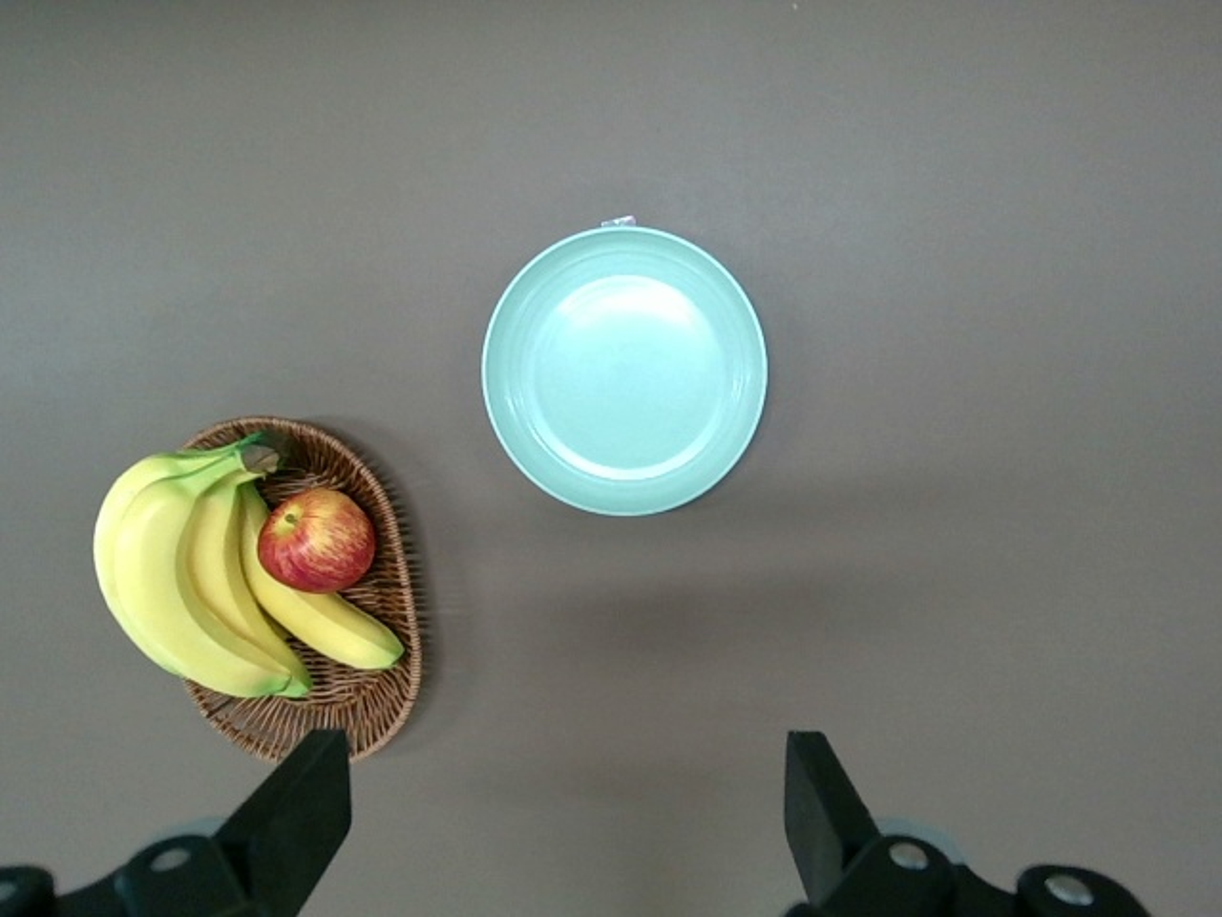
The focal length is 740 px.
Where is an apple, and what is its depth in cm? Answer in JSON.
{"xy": [316, 539], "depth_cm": 50.5}
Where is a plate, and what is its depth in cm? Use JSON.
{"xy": [625, 358], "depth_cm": 52.7}
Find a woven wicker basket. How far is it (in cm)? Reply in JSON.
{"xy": [367, 705], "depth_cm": 58.0}
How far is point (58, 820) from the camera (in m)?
0.655
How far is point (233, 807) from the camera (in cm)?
63.1
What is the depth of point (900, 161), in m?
0.490
